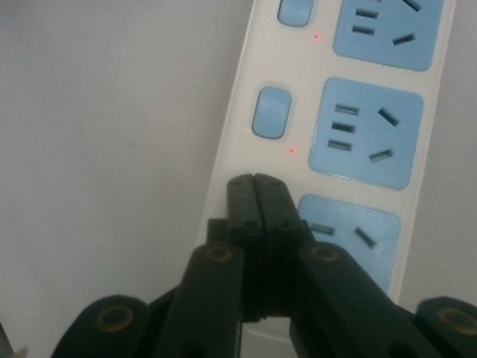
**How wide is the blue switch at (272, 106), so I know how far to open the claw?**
1.0 cm

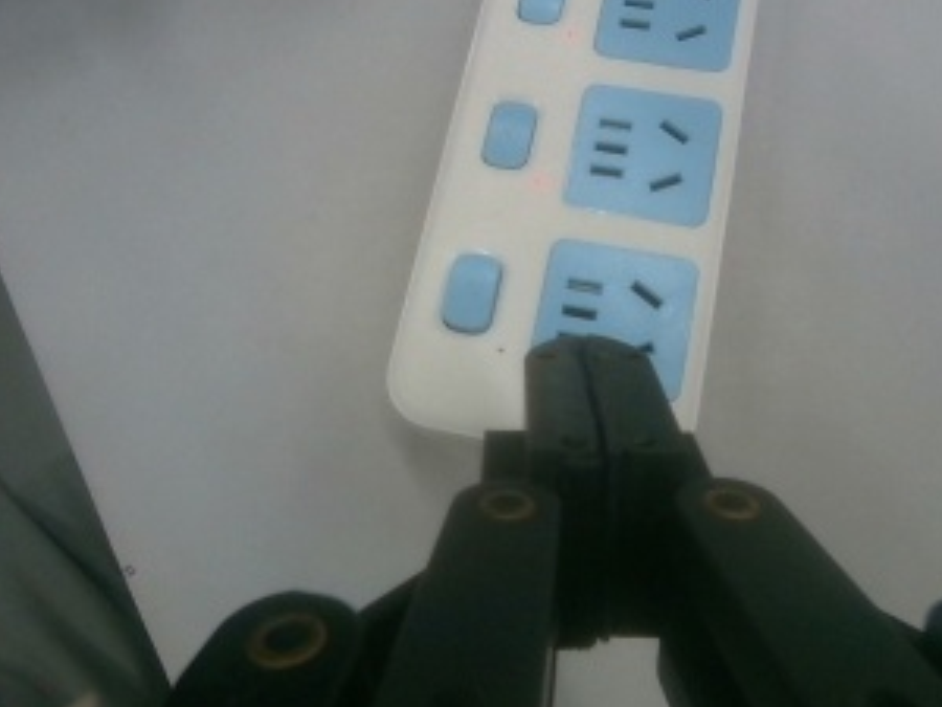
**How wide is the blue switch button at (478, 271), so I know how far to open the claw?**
1.2 cm

